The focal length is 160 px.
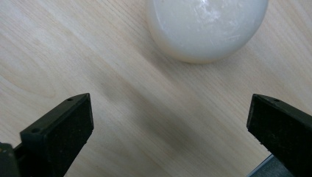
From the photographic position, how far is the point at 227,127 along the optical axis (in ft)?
0.435

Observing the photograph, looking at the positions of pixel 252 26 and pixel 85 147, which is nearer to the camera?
pixel 252 26

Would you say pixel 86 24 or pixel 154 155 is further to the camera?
pixel 154 155

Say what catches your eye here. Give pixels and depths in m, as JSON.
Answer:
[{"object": "ball", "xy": [207, 26], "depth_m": 0.080}]

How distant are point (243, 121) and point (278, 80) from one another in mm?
42

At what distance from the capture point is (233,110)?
0.426ft

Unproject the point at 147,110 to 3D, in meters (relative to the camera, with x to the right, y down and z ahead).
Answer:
(-0.007, 0.018, 0.129)

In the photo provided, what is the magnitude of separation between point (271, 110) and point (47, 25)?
149mm

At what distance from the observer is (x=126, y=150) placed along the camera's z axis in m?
0.136

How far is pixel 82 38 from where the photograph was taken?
0.117 m

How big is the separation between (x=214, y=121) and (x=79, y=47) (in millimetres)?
120

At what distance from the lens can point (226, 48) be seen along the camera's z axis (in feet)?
0.278

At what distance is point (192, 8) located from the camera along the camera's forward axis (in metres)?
0.079

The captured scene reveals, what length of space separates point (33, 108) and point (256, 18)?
0.165 metres

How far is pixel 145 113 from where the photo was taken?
12.9cm

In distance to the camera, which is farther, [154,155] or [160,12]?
[154,155]

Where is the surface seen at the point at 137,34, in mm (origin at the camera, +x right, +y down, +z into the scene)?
(-13, -40, 117)

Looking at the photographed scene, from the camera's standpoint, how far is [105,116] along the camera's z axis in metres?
0.129
